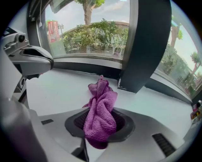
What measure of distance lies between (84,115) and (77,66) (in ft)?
0.690

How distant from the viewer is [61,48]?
0.257 metres

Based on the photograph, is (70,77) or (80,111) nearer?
(80,111)

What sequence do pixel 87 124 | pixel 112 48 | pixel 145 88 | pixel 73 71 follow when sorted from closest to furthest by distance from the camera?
pixel 87 124 < pixel 145 88 < pixel 112 48 < pixel 73 71

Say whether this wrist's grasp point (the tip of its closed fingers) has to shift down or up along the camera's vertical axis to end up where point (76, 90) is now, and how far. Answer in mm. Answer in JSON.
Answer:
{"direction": "up", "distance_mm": 25}

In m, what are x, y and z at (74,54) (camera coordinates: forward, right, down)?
(0.267, -0.177, -0.182)

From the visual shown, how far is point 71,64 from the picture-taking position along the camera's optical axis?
212 mm

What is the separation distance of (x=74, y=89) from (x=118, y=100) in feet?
0.493

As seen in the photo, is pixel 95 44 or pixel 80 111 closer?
pixel 80 111

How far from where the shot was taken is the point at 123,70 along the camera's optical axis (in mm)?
125

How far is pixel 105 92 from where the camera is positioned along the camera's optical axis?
0.106m

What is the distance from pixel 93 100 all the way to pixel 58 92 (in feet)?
0.501

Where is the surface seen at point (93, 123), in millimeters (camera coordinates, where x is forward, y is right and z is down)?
(63, -13, 66)

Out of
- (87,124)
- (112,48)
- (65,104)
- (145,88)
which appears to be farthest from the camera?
(112,48)

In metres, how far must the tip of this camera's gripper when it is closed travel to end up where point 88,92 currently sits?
0.060

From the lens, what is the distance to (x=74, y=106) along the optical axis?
0.119m

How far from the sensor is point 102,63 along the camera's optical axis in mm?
184

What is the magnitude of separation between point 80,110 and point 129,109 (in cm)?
12.7

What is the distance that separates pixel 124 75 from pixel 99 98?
8.6cm

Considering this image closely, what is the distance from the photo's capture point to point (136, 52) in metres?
0.073

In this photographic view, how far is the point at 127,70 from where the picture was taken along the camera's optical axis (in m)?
0.106

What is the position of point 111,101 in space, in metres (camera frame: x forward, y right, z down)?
(0.089, 0.019, 0.037)

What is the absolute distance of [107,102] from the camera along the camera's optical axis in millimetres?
86

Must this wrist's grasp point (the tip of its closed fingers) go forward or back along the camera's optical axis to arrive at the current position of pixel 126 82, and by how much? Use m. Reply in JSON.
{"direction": "forward", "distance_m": 0.023}

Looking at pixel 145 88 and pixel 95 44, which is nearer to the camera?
pixel 145 88

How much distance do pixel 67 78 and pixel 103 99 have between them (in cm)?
20.3

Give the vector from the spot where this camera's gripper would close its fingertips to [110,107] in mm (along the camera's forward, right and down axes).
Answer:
(-26, 23, -7)
